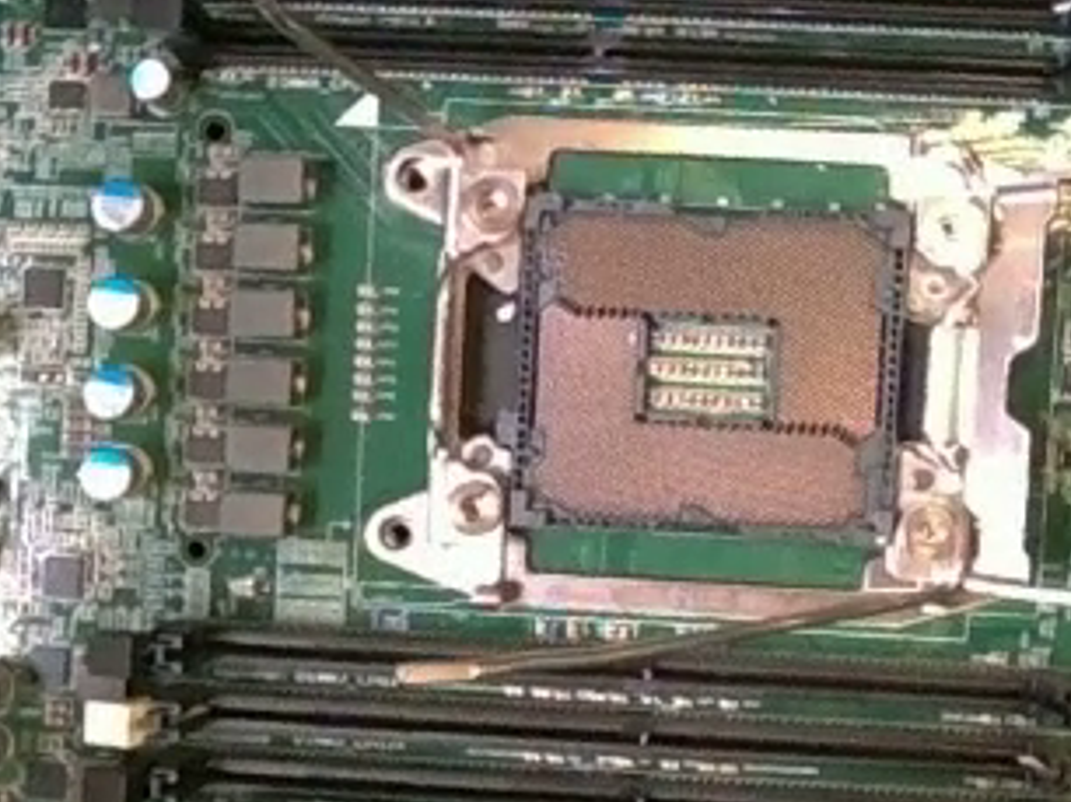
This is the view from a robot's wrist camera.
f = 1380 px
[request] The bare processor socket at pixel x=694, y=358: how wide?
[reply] 57 millimetres.
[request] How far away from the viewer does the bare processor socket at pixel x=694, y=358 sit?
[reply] 215 millimetres.
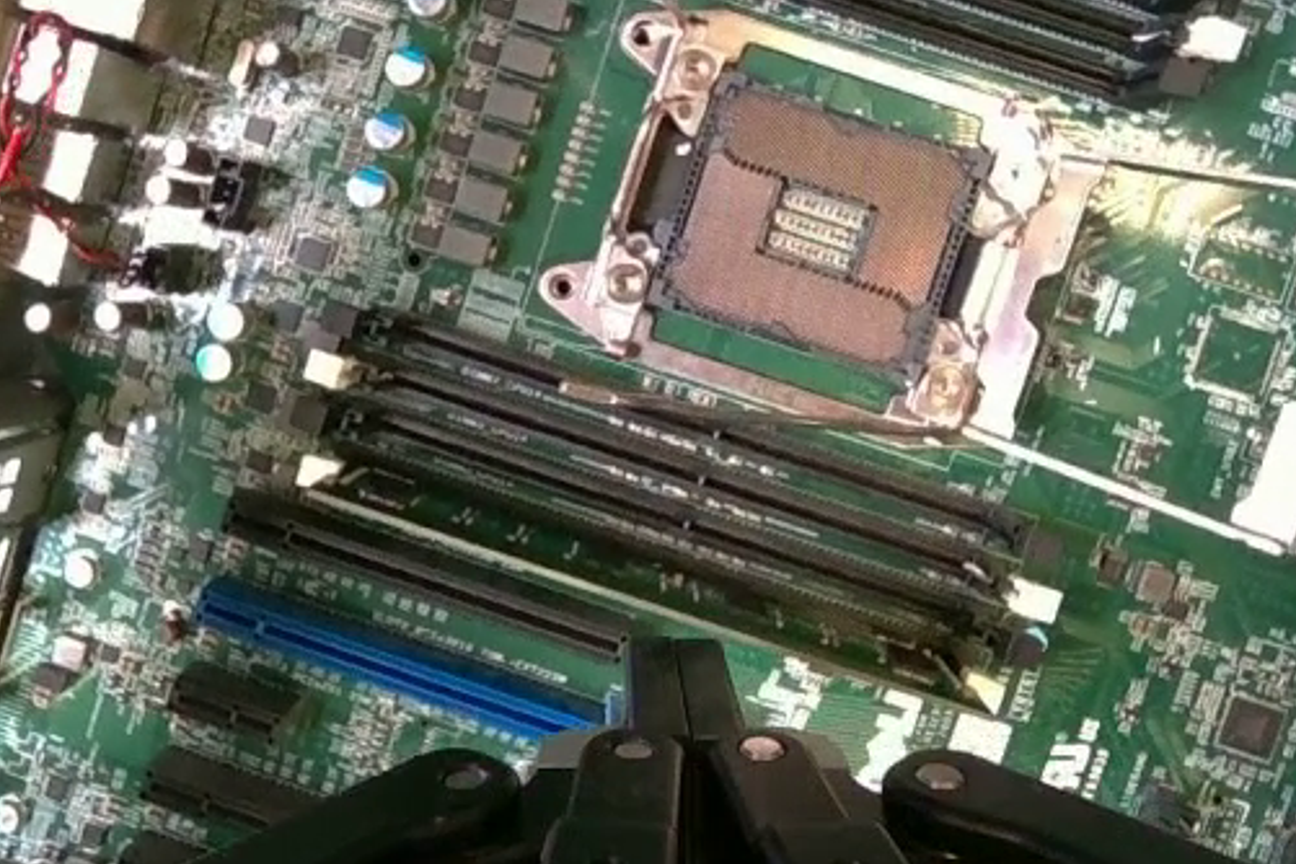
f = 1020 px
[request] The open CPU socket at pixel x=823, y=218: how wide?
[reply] 58 millimetres.
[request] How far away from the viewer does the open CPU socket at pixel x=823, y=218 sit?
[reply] 216 millimetres.
